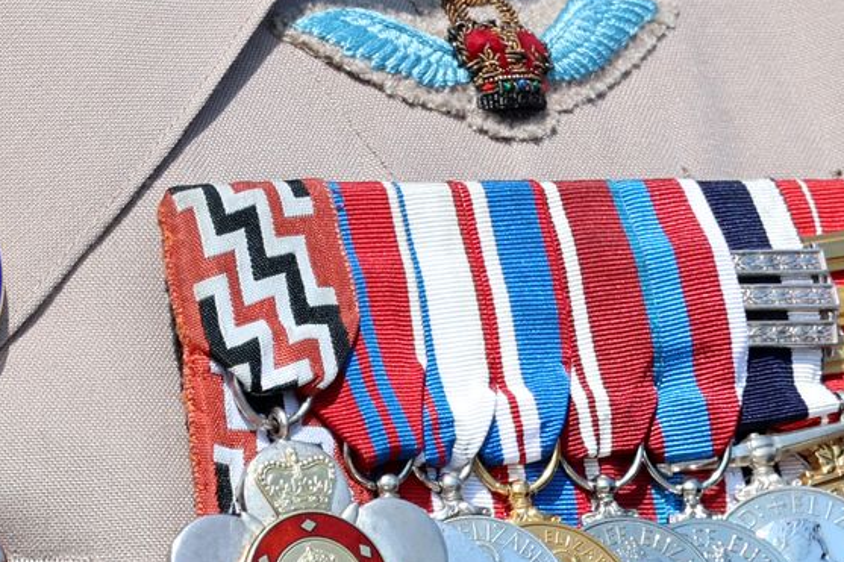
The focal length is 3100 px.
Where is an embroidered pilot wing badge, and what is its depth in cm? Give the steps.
Position in the image: (488, 47)
Edge pixels: (282, 38), (649, 50)
Span in pixels = √((649 − 282)² + (50 − 38)²) = 367 px
True span ≈ 6.4 cm
Distance from the camera = focal length × true span ÷ span in pixels = 3100 × 6.4 ÷ 367 = 54.1 cm
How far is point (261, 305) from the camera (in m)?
0.49
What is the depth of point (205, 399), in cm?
49.4
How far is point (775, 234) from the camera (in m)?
0.54
